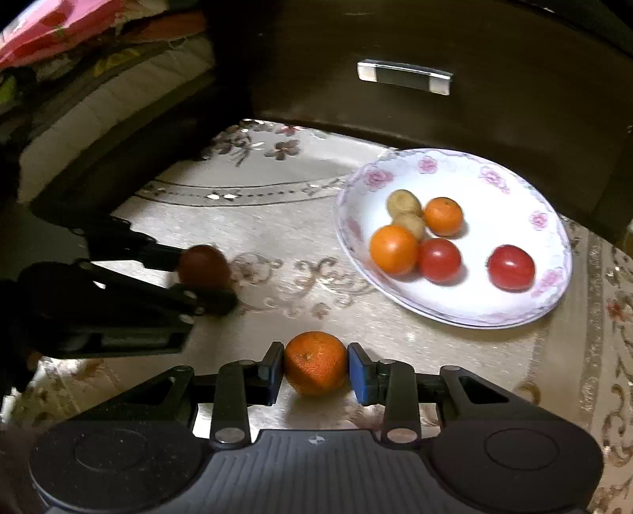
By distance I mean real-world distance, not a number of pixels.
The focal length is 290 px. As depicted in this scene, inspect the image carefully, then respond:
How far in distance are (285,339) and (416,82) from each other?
23.9cm

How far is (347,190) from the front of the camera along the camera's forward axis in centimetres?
21.2

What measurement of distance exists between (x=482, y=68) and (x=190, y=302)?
28.5 centimetres

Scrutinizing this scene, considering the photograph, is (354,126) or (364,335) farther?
(354,126)

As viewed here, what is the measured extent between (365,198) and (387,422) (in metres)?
0.188

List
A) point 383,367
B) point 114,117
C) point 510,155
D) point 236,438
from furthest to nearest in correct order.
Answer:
point 114,117
point 510,155
point 383,367
point 236,438

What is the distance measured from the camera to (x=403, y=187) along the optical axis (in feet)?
0.779

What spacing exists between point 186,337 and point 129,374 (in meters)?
0.089

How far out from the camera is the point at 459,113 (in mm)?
220

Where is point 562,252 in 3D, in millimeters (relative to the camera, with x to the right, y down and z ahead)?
(173, -19, 153)

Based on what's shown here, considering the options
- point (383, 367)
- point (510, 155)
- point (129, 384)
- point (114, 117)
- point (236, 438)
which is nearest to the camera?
point (236, 438)

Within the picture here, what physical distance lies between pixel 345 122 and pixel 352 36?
10.8 cm

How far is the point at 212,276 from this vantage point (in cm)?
18.0

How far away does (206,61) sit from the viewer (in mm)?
310

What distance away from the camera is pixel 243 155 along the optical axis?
321 mm

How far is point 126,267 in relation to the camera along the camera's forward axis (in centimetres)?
23.0

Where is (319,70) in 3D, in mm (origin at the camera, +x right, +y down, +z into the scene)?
(2, -228, 263)

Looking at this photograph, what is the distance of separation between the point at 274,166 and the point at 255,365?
24.9 cm

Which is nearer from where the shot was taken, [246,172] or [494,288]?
[494,288]

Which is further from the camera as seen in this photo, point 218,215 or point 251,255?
point 218,215

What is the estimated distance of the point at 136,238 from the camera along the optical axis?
164 mm

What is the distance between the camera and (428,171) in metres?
0.239

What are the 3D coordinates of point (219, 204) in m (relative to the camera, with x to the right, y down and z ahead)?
(-0.096, -0.073, 0.268)
